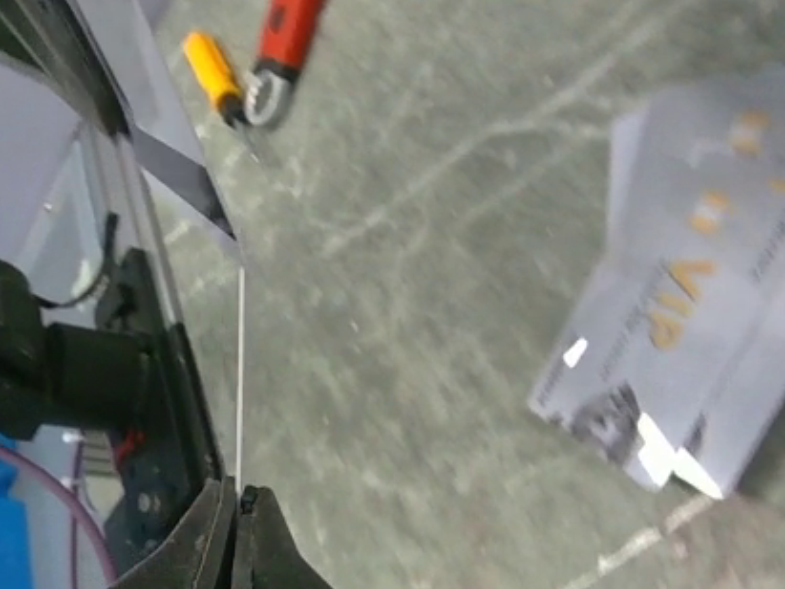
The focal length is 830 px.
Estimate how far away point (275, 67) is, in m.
0.438
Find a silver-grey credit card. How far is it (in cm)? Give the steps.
Pixel: (719, 220)
Opposite edges: (569, 433), (775, 164)
Apparent size = sqrt((775 - 569)^2 + (433 - 164)^2) = 339 px
Physical size: about 9.3 cm
Depth = focal length * physical size / apparent size = 830 * 9.3 / 339 = 22.8 cm
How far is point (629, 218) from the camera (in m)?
0.254
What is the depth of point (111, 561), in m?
0.533
